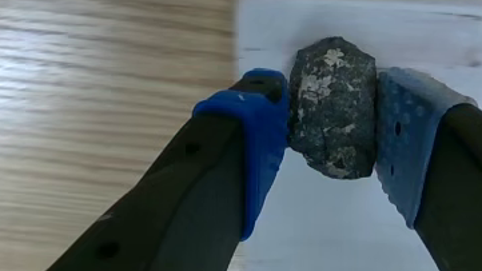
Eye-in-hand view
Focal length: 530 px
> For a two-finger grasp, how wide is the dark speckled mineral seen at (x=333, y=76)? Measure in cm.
2.0 centimeters
